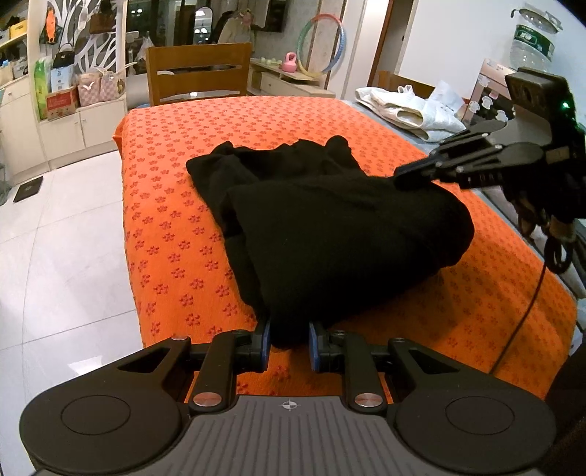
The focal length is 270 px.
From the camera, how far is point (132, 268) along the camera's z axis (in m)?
0.22

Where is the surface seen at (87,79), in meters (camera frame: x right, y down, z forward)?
(-1.532, -1.326, 1.352)

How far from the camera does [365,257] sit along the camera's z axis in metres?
0.17

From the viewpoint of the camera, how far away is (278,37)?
328.7 centimetres

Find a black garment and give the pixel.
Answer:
[330, 226]

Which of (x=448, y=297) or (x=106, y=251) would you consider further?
(x=106, y=251)

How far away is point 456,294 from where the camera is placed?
0.816 ft

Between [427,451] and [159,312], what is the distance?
0.623ft

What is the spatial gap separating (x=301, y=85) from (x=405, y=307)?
338.3cm

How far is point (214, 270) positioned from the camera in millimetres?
222

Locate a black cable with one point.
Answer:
(540, 280)

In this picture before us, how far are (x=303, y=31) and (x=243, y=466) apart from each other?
408.0cm

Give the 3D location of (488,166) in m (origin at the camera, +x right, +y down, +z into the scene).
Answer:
(0.146, -0.063, 0.155)

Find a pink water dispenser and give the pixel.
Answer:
[490, 95]

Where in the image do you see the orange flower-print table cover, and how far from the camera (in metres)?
[176, 205], 0.270 metres

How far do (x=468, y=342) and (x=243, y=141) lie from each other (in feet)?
1.31

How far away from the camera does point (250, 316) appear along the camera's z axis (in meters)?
0.20

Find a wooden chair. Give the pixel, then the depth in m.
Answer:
[199, 73], 0.854 m

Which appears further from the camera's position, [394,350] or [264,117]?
[264,117]

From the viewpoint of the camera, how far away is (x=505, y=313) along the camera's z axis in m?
0.24

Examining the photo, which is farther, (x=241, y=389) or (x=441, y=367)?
(x=241, y=389)

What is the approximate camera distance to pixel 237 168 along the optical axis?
262 mm
